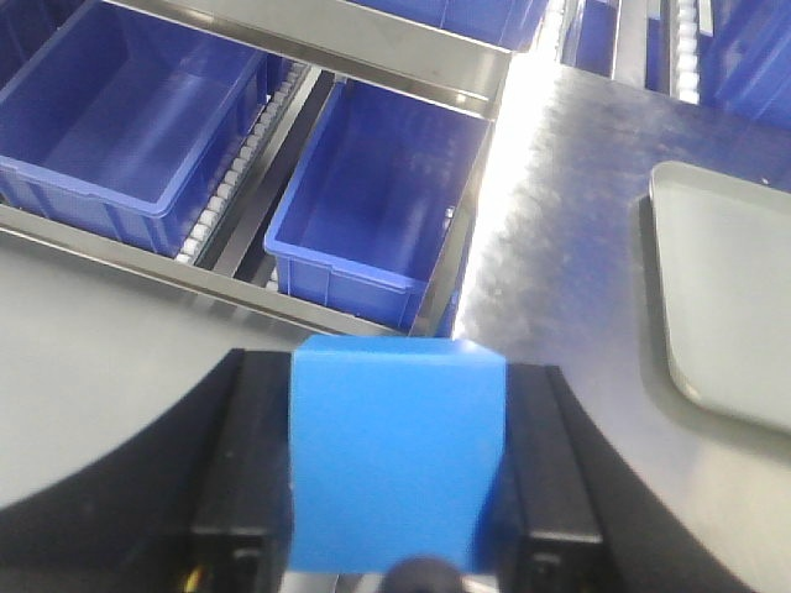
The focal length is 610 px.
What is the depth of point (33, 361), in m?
1.082
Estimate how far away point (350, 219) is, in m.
1.146
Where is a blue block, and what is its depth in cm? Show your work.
Location: (399, 416)
Edges: (395, 562), (399, 339)
Span in pixels = √((399 - 395)² + (562 - 339)²) = 223 px
Real span ≈ 3.6 cm
Depth = focal length × real span / span in pixels = 610 × 3.6 / 223 = 9.8 cm
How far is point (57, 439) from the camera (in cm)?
101.5
